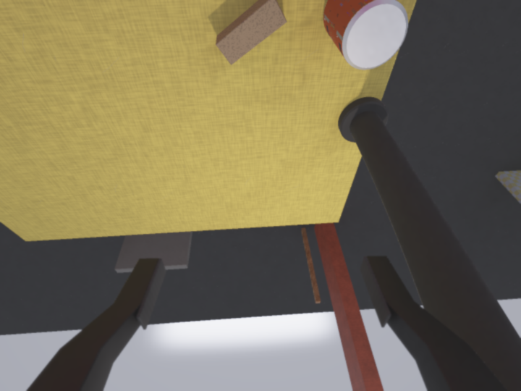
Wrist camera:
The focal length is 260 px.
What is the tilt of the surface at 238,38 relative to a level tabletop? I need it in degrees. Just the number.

0

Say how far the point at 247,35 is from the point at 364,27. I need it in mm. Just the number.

151

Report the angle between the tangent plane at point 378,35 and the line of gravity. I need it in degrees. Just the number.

90

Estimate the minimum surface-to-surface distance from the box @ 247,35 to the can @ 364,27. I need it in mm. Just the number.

56

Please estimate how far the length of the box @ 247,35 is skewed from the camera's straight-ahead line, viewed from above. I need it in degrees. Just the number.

59

